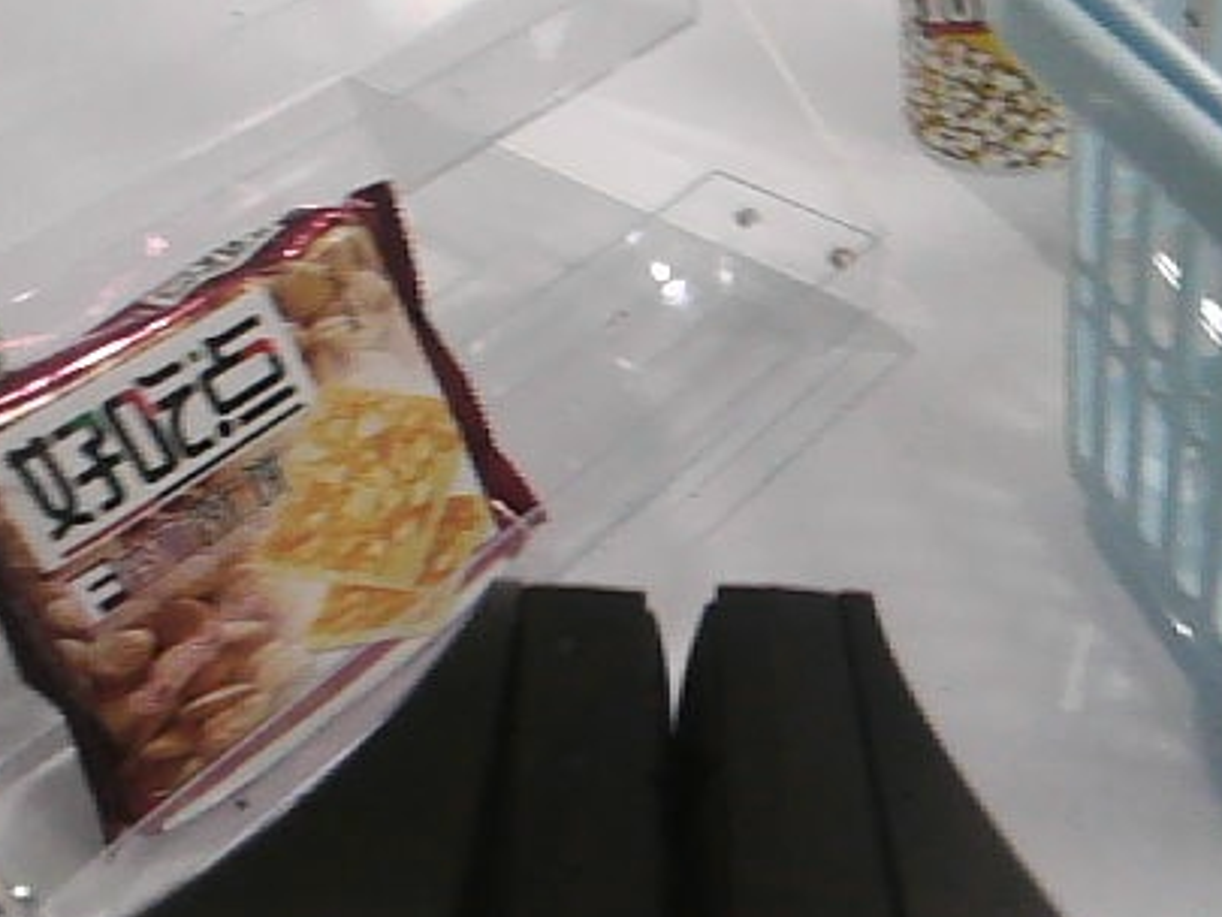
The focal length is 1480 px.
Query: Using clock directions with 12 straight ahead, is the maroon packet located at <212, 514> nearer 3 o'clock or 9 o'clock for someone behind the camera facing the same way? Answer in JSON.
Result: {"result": "9 o'clock"}
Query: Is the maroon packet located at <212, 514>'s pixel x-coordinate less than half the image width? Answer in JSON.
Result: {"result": "yes"}
